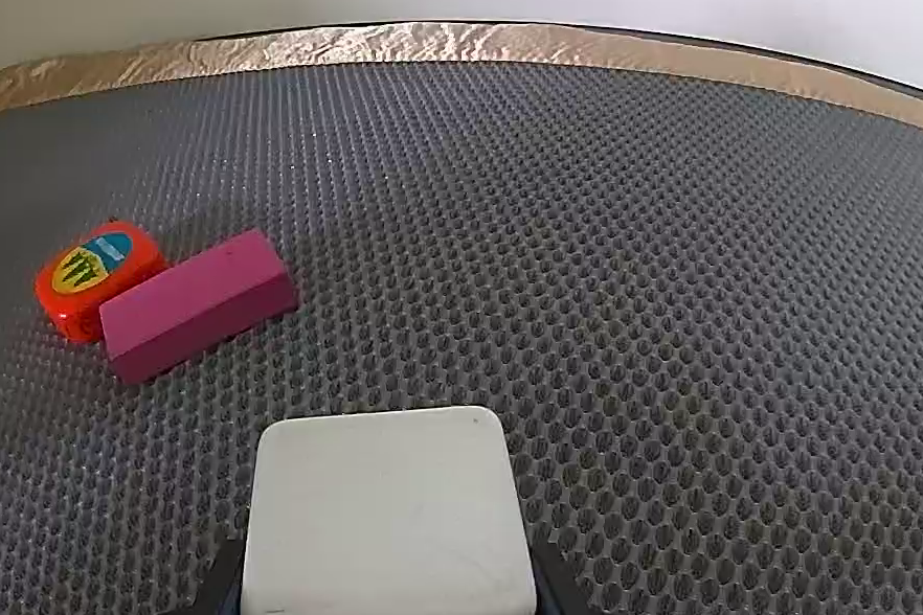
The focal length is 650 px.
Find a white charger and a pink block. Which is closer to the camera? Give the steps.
White charger: at (389, 562), depth ≈ 10.0 cm
Pink block: at (238, 283), depth ≈ 18.9 cm
Depths: 10.0 < 18.9
Answer: white charger
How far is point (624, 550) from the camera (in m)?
0.132
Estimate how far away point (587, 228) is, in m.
0.198
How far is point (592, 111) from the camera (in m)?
0.248
